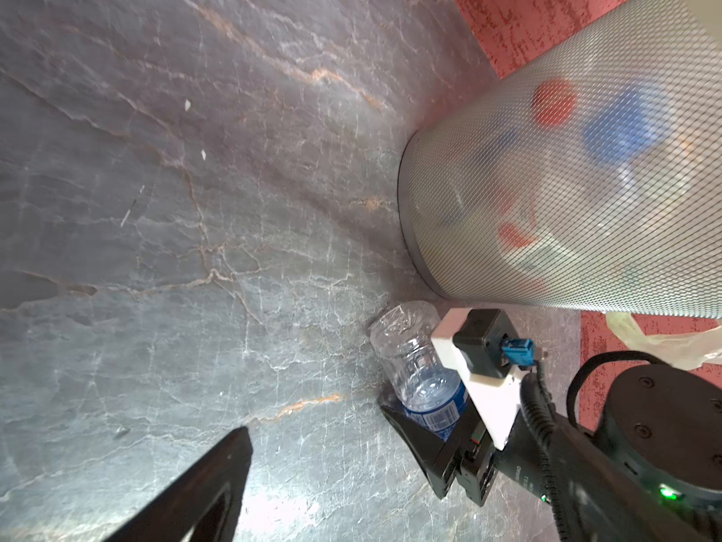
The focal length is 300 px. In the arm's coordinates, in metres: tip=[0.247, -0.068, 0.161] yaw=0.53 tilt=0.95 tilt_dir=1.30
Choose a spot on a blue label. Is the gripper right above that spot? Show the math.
Blue label: at (442, 416)
Going straight down, the gripper lands at: (230, 376)
Offset right in the image ≈ 0.157 m
Offset up in the image ≈ -0.044 m
Image right, in the arm's axes = (cos(yaw), sin(yaw)) = (cos(0.53), sin(0.53)) = (0.863, 0.506)
Image up, in the arm's axes = (-sin(yaw), cos(yaw)) = (-0.506, 0.863)
Move = offset right × image right + offset up × image up = 0.157 × (0.863, 0.506) + (-0.044) × (-0.506, 0.863) = (0.158, 0.041) m
New position = tip + move = (0.247, -0.068) + (0.158, 0.041) = (0.405, -0.027) m
Length of the move = √(0.158² + 0.041²) = 0.163 m
Lined up (within 0.02 m)? 0.163 ≥ 0.02, so no
